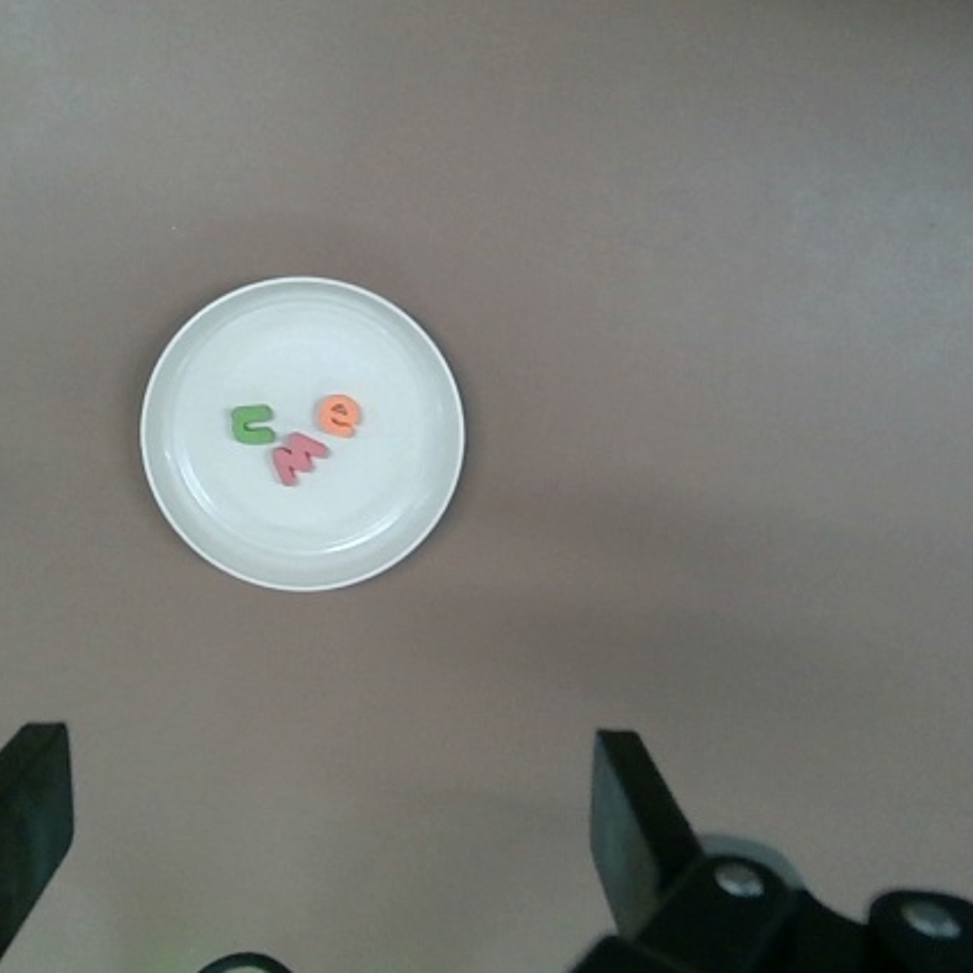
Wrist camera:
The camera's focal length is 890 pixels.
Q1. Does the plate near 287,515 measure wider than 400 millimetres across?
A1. nope

